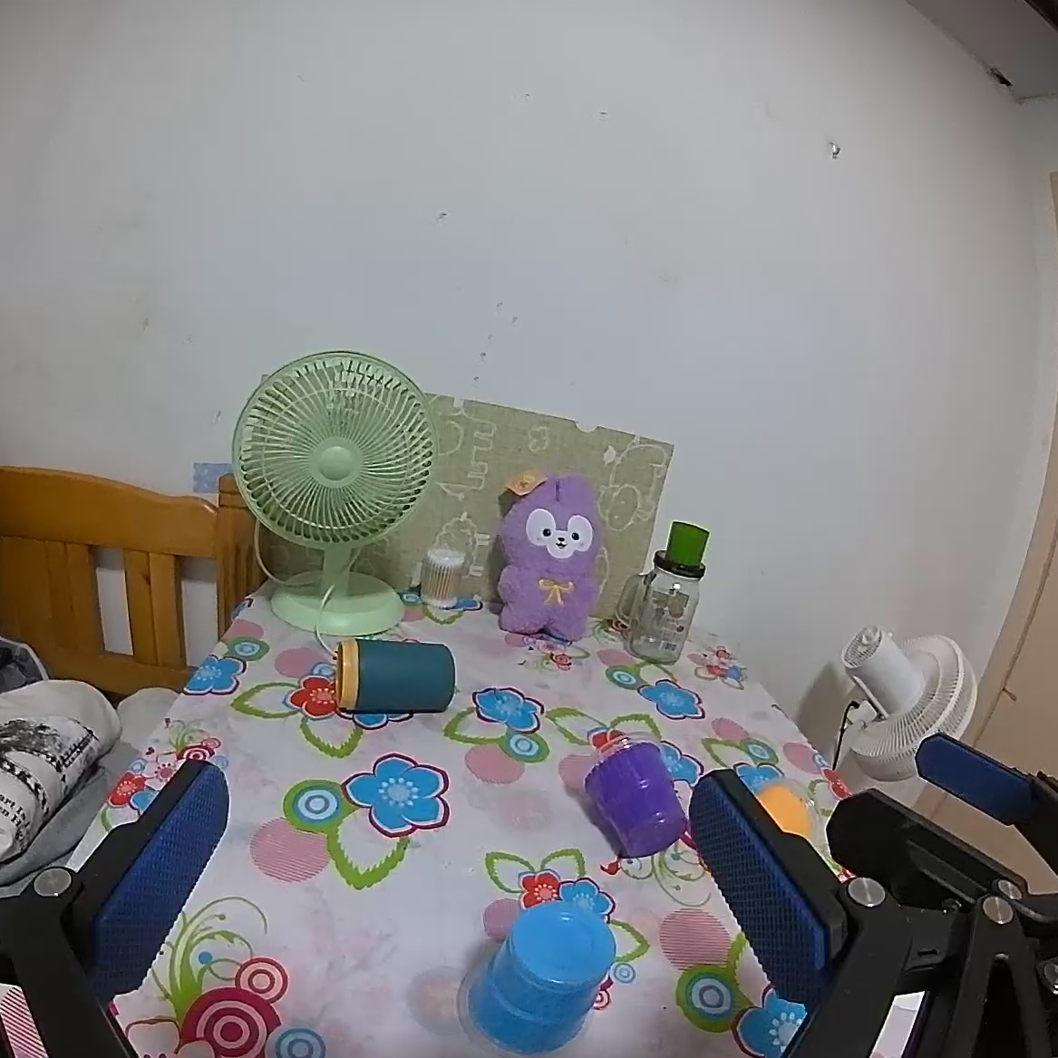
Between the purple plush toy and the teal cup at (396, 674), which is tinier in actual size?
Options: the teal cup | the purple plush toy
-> the teal cup
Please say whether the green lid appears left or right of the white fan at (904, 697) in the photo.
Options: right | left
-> left
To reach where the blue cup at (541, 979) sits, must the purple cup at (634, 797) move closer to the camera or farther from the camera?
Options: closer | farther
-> closer
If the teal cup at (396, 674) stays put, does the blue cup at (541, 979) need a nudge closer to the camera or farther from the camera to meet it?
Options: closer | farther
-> farther
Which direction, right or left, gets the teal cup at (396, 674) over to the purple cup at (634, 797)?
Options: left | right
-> right
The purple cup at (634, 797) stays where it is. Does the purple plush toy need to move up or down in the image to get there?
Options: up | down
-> down
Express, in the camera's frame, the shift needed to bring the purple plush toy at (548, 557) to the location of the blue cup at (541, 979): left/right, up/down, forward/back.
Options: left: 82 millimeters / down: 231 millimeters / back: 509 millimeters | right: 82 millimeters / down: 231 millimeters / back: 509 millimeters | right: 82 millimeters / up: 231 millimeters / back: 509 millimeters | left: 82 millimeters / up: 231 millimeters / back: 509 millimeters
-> left: 82 millimeters / down: 231 millimeters / back: 509 millimeters
